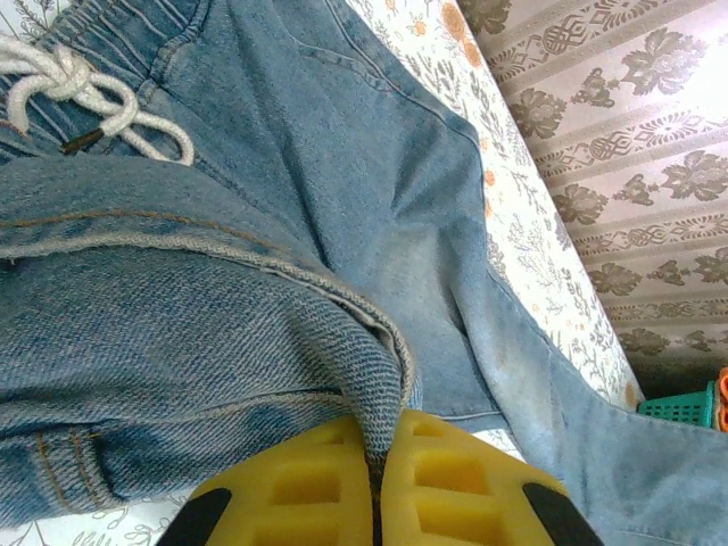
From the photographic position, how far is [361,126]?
32.7cm

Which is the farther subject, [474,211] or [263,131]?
[474,211]

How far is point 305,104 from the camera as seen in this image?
10.58 inches

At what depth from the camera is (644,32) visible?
434 millimetres

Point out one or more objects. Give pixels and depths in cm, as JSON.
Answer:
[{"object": "wrist-view white drawstring", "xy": [72, 83], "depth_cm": 21.0}]

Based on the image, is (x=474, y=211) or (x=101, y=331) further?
(x=474, y=211)

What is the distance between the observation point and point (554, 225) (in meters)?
0.59

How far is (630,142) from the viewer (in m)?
0.51

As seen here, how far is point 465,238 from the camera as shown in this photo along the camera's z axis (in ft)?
1.26

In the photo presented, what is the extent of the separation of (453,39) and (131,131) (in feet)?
1.23

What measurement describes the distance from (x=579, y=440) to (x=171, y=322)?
614 mm

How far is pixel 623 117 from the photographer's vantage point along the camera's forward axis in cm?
49.7

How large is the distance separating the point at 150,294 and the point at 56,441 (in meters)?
0.04

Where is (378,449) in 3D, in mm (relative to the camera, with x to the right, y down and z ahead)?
(2, 29, 73)

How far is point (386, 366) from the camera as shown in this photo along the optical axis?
0.08 metres

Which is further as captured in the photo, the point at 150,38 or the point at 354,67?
the point at 354,67

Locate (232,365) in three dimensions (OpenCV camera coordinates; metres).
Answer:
(-0.026, 0.018, 0.085)

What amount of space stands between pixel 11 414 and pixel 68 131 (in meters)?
0.19
